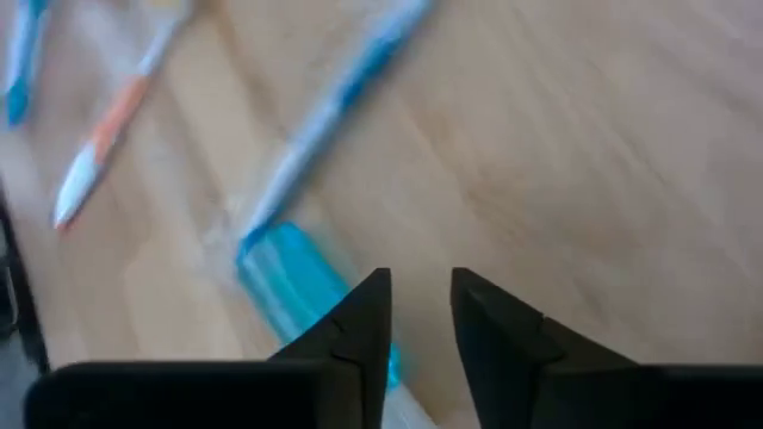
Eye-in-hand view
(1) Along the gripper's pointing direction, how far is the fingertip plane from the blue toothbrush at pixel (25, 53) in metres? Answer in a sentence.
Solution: The axial distance from the jaws to the blue toothbrush at pixel (25, 53) is 0.187 meters.
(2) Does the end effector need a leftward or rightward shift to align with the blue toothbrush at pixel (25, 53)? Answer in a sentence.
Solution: Measured against the claw, the blue toothbrush at pixel (25, 53) lies left.
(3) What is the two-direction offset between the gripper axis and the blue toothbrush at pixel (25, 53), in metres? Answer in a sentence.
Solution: It's 0.255 meters left and 0.069 meters up in the gripper's frame.
